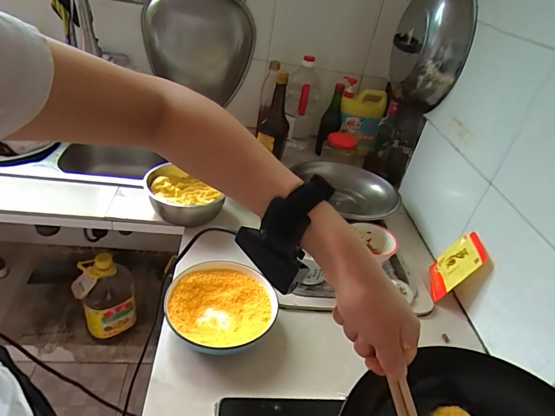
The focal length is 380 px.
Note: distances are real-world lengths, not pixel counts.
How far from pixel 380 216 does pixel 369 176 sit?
217 mm

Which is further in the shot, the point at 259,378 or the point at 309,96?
the point at 309,96

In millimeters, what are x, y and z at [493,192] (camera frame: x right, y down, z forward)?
(426, -30, 747)

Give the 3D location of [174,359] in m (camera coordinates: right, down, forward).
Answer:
(-0.162, 0.239, 0.598)

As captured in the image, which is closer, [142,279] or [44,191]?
[44,191]

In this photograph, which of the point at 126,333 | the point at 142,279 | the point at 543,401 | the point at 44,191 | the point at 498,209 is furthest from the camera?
the point at 142,279

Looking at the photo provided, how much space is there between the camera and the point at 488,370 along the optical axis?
0.459m

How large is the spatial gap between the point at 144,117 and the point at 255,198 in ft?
0.367

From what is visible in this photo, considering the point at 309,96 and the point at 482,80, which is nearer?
the point at 482,80

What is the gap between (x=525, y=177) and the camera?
692 mm

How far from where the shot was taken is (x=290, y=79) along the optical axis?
1197 mm

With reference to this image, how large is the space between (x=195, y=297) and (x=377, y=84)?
1024 mm

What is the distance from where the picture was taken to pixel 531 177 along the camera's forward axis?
2.231 feet

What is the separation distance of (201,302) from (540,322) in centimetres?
58.1

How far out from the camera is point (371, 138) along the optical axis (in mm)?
1295

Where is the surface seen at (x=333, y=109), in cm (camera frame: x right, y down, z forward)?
(17.9, -31.6, 120.9)

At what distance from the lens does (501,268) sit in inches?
28.70

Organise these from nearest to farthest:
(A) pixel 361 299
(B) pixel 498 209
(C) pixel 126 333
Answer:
(A) pixel 361 299 < (B) pixel 498 209 < (C) pixel 126 333

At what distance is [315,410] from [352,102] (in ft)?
3.248

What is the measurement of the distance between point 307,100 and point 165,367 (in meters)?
0.912

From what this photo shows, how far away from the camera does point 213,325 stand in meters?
0.656

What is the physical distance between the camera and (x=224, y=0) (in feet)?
3.672

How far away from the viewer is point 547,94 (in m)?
0.657
